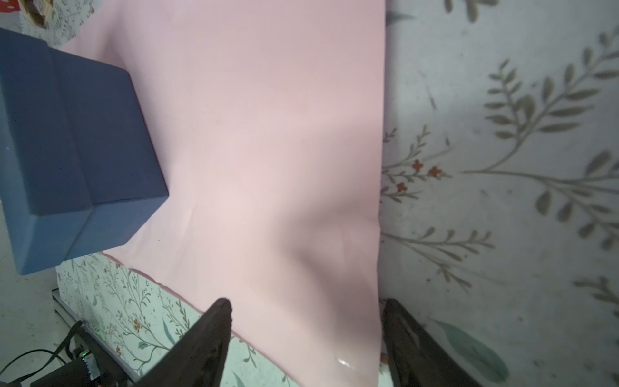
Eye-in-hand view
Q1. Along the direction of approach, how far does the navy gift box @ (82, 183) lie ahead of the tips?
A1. Close to 65 mm.

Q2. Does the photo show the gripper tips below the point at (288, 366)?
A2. No.

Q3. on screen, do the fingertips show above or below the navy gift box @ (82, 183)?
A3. The fingertips appear below the navy gift box @ (82, 183) in the shot.

